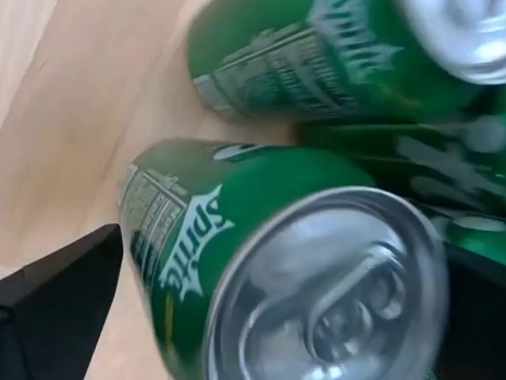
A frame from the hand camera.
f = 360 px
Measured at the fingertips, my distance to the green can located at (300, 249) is 4.3 centimeters.
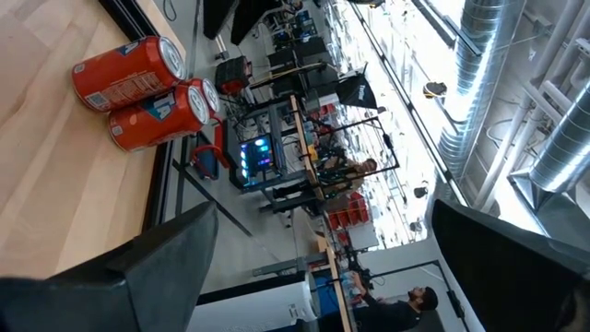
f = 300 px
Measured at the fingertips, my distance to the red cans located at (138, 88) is 34.6 centimeters.
